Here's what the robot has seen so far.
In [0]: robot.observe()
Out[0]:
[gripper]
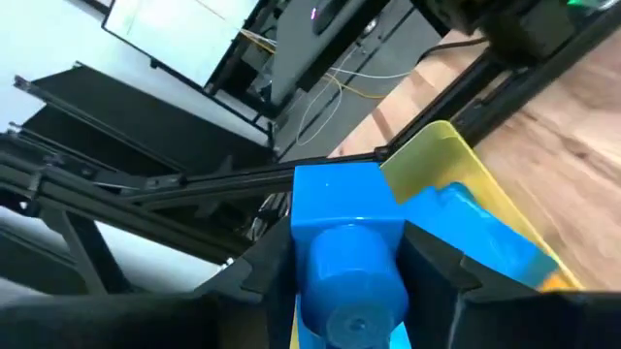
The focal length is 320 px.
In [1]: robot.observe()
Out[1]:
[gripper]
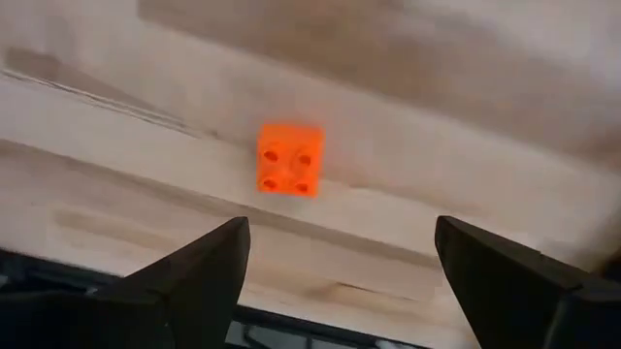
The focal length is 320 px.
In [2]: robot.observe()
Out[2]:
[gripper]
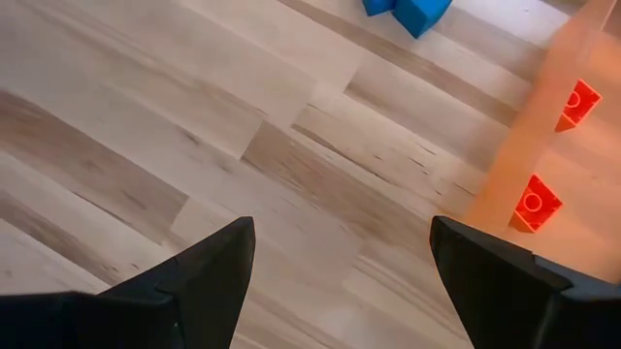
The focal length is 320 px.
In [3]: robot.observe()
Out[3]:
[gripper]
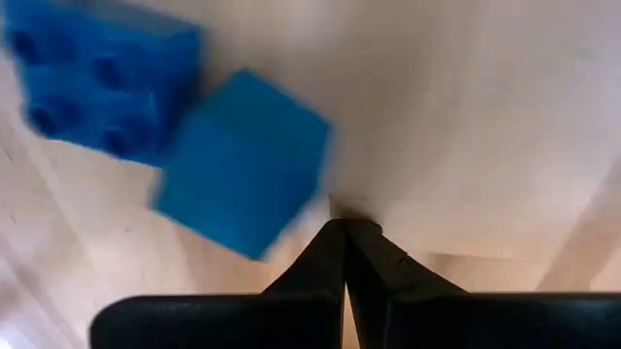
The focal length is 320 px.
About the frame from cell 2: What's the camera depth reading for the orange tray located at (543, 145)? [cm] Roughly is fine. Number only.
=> 19
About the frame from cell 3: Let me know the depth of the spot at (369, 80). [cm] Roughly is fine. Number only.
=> 8
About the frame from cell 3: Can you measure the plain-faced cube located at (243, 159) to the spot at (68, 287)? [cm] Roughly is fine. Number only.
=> 14
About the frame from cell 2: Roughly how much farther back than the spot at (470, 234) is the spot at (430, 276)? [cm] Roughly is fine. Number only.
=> 15
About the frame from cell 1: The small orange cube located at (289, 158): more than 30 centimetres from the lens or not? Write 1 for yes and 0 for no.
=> 0
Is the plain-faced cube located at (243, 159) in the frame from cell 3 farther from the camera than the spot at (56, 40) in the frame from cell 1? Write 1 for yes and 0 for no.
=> 0
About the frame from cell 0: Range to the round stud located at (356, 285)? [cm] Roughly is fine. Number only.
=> 7
